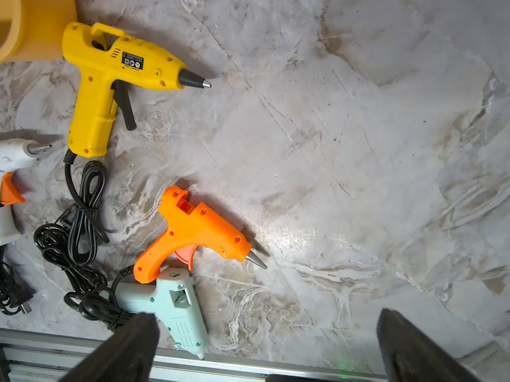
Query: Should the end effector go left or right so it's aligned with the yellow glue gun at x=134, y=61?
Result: Left, as far as I can tell.
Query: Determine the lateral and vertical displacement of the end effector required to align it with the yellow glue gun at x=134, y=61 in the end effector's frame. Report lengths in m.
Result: Go 0.116 m to the left and 0.089 m up.
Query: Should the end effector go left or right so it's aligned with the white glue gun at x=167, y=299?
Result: Left, as far as I can tell.
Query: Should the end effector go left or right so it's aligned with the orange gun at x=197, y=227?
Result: Left, as far as I can tell.
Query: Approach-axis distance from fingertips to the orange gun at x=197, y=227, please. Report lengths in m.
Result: I'd say 0.132 m.
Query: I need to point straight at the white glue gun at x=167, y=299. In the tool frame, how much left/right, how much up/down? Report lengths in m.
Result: To line the gripper up with the white glue gun at x=167, y=299 in its own frame, it should move 0.114 m to the left and 0.131 m down.
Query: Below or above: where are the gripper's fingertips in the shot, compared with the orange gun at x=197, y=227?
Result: In the shot, the gripper's fingertips are below the orange gun at x=197, y=227.
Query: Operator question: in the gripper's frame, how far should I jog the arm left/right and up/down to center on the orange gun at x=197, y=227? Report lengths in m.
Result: The alignment correction needed for the orange gun at x=197, y=227 in the gripper frame is 0.073 m to the left and 0.050 m down.
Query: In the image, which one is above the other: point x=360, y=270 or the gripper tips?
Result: Point x=360, y=270 appears above the gripper tips in the image.
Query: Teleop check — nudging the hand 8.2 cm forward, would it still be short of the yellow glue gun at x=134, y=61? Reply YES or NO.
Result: YES
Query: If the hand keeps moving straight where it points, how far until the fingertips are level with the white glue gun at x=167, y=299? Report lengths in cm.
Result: 12.0 cm in the pointing direction.
